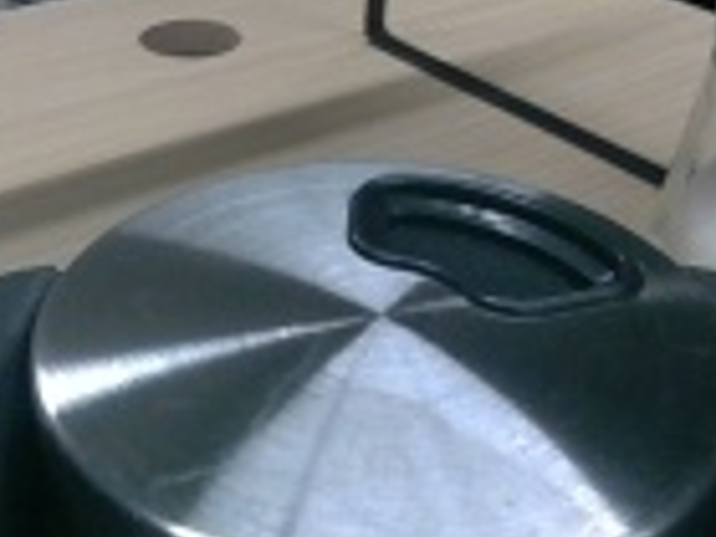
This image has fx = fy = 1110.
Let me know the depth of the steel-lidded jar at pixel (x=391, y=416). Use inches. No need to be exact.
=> ~3 inches
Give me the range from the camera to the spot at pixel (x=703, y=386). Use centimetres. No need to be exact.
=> ~8 centimetres
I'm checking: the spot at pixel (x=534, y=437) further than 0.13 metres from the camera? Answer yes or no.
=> No
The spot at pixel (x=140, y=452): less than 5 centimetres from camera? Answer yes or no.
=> No
